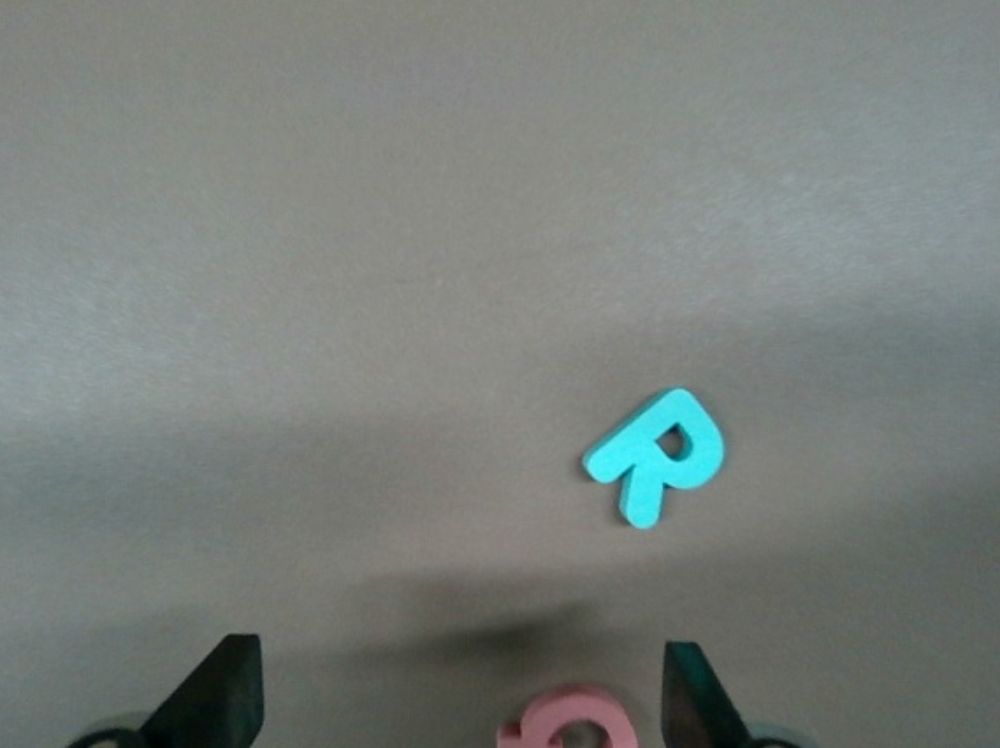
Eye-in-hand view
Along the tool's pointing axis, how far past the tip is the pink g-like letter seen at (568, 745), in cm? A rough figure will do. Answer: 3 centimetres
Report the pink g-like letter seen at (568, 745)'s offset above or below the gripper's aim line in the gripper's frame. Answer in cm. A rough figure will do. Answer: down by 3 centimetres
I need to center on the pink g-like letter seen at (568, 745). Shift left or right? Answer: right
